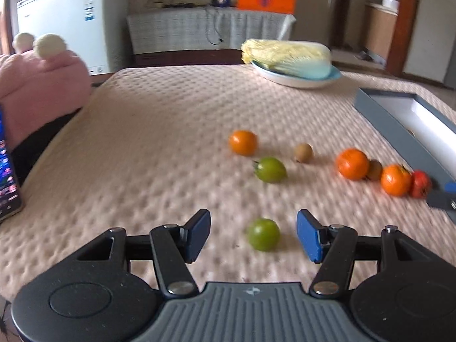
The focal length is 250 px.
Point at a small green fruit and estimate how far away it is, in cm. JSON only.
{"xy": [264, 234], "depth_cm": 19.1}
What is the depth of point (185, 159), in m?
0.286
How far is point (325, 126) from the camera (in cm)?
37.6
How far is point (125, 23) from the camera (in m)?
1.590
